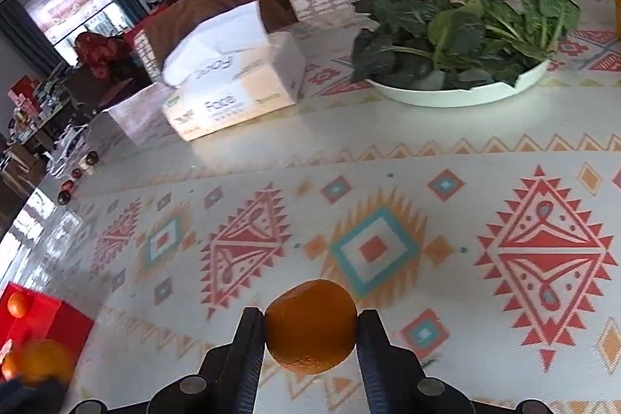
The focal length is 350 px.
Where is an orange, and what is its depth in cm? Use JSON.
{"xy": [310, 324], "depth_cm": 11.0}
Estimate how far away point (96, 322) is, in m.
0.26
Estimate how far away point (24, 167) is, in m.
3.28
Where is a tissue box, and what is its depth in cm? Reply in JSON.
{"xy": [265, 80], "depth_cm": 30.0}
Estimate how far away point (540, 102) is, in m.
0.19
